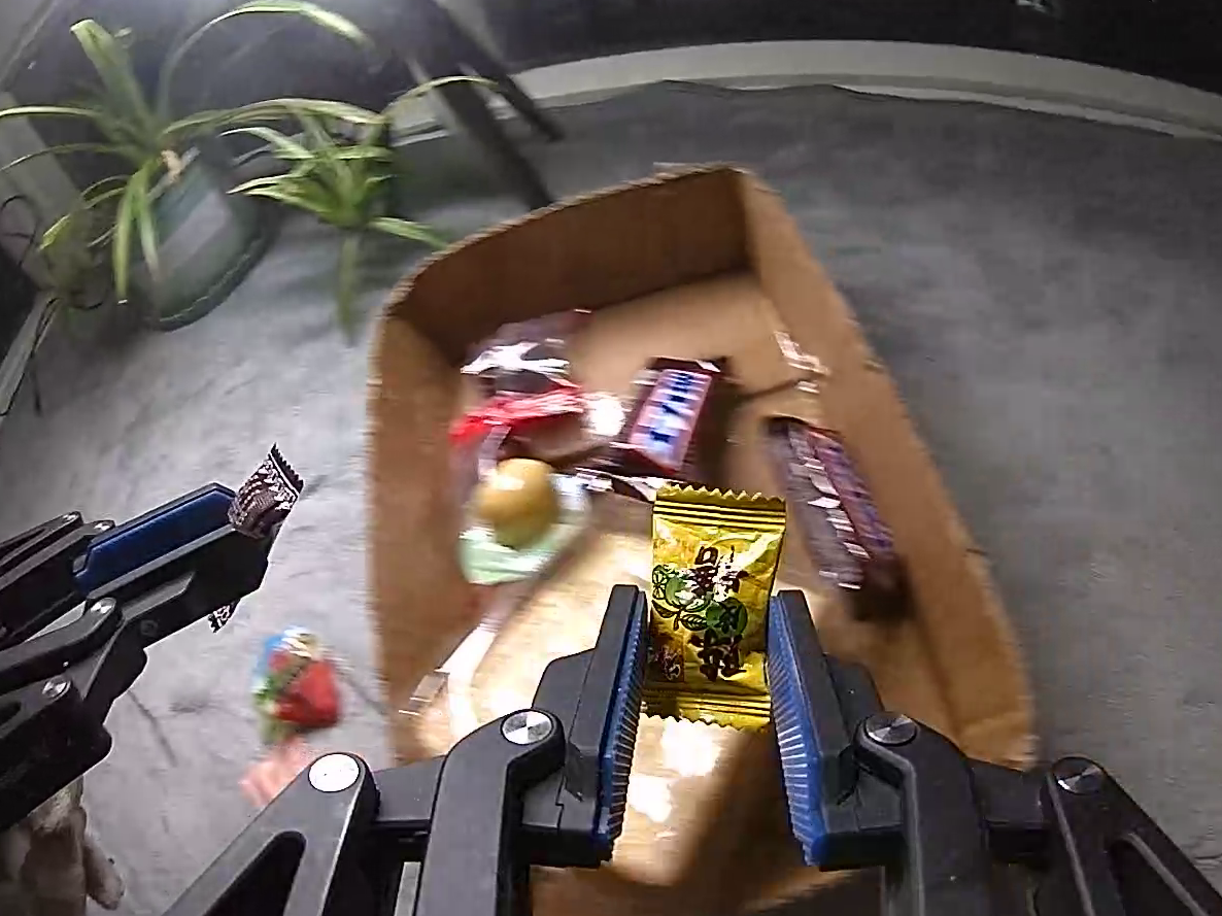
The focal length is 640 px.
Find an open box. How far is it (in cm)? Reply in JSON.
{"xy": [406, 413], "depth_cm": 24.3}
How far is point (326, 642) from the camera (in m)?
0.244
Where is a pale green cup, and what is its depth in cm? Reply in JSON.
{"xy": [516, 506], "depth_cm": 19.7}
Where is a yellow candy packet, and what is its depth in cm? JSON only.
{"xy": [717, 599], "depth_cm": 12.4}
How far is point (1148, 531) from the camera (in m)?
0.212
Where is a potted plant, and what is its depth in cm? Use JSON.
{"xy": [181, 206], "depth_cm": 32.8}
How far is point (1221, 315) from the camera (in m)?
0.254
